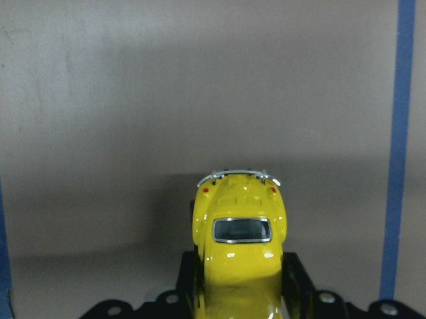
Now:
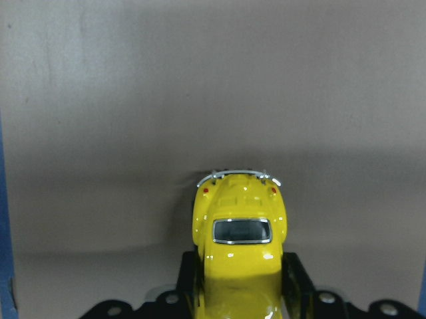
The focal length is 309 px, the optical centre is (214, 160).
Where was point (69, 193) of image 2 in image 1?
[61, 209]
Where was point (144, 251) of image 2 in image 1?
[131, 258]
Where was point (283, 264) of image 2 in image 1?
on the gripper
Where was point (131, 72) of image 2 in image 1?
[113, 102]
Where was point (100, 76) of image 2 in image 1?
[85, 105]
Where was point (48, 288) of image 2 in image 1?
[44, 297]
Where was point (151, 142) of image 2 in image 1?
[133, 161]
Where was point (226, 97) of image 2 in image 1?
[197, 120]
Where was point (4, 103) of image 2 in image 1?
[0, 132]
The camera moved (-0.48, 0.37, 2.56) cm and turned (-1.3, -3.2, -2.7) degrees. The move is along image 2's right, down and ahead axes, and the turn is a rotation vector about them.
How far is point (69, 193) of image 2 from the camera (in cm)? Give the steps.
Match in image 1: (61, 209)
Lens distortion: small
With the camera's turn undone = (61, 209) rotated by (1.3, 3.2, 2.7) degrees = (80, 194)
Shift in x = 80 - 69 = 11 px
Pixels from centre = 80 - 214 = -134 px
Depth = (focal length * move right - pixels from centre * move ahead) / shift = (309 * (-0.48) - (-134) * 2.56) / 11 = (-148.32 - (-343.04)) / 11 = 194.72 / 11 = 17.7 cm
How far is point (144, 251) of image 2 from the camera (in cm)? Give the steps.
Match in image 1: (131, 258)
Lens distortion: small
With the camera's turn undone = (131, 258) rotated by (1.3, 3.2, 2.7) degrees = (145, 246)
Shift in y = 246 - 251 = -5 px, too small to triangulate
Depth by eye: about 17.3 cm
